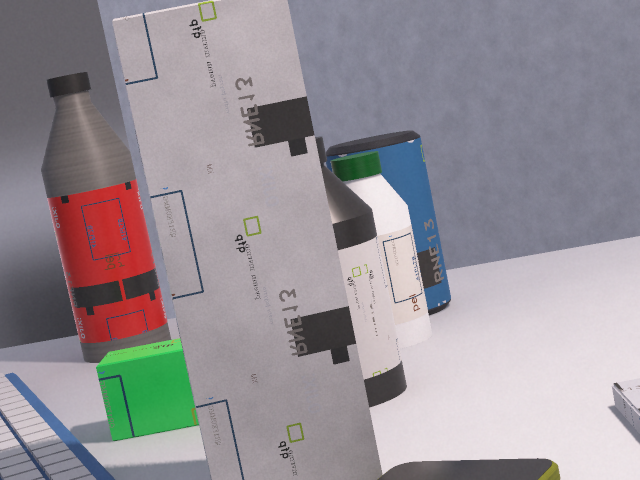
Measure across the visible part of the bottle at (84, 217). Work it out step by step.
True size ≈ 6.4 cm
Endpoints: (53, 225), (141, 205)
Size in pixels = √((141 − 53)² + (225 − 205)²) = 90 px
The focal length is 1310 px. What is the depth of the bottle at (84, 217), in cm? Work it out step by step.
Distance from the camera = focal length × true size / size in pixels = 1310 × 6.4 / 90 = 93.2 cm
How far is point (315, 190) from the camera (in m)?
0.52
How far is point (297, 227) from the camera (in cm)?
52.1
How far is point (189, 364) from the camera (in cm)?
52.0
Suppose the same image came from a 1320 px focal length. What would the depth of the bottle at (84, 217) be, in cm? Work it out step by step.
Distance from the camera = focal length × true size / size in pixels = 1320 × 6.4 / 90 = 93.9 cm
